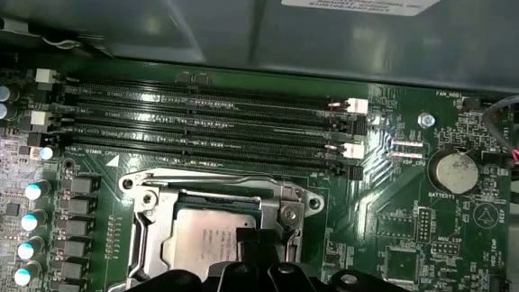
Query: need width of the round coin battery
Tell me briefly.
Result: About 0.022 m, judging by the image.
